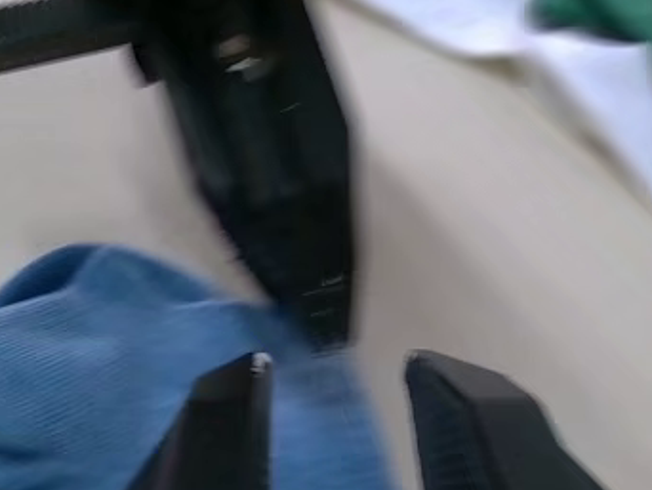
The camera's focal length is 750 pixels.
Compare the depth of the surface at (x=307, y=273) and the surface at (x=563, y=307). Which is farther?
the surface at (x=563, y=307)
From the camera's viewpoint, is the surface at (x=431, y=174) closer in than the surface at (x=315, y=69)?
no
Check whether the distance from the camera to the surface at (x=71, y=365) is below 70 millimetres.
no
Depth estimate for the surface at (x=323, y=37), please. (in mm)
145 millimetres
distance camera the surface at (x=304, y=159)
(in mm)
138 millimetres
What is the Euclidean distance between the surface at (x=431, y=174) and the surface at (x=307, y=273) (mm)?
110 millimetres
